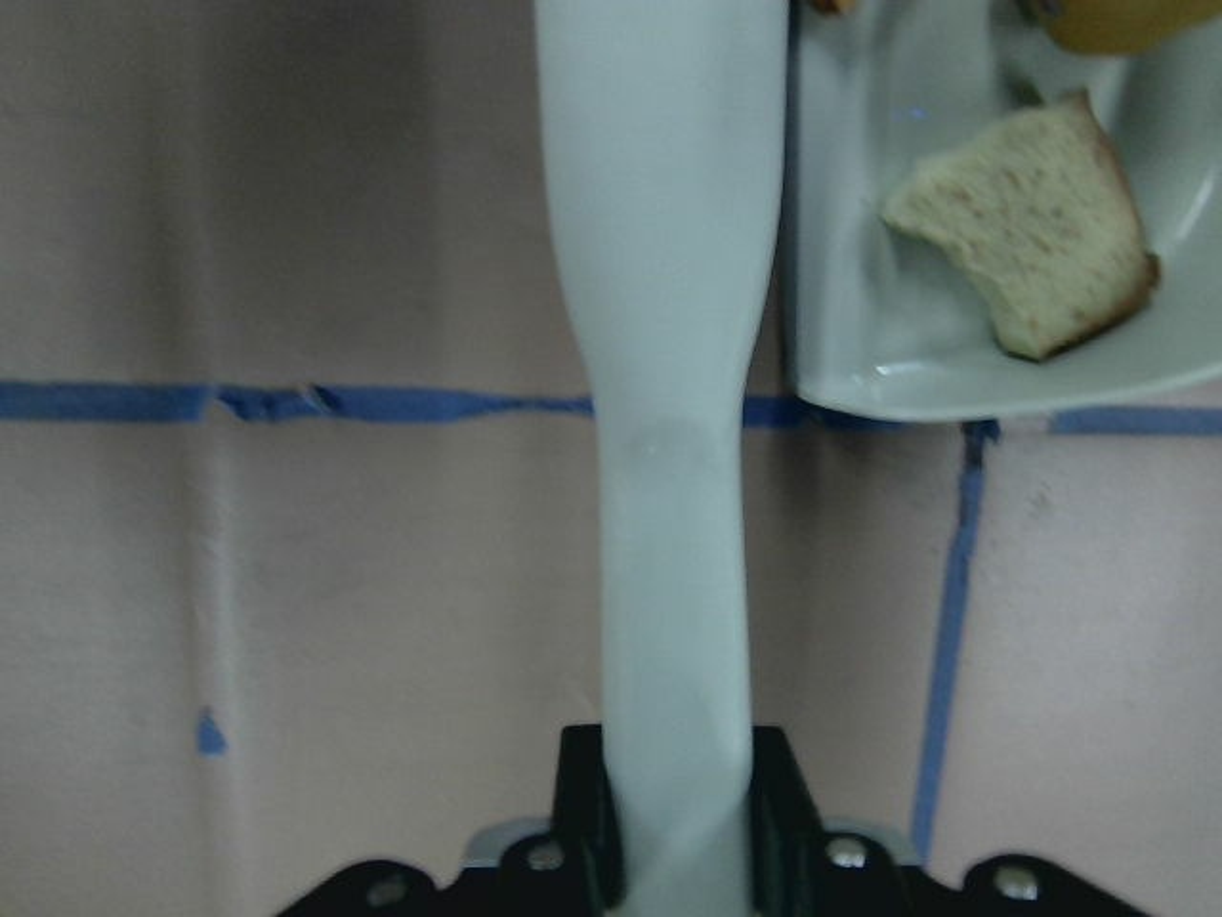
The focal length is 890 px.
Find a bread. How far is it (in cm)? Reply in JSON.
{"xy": [1028, 209], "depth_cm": 25.4}
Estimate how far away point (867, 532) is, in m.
0.276
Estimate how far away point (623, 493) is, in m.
0.138
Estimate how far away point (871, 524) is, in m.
0.275
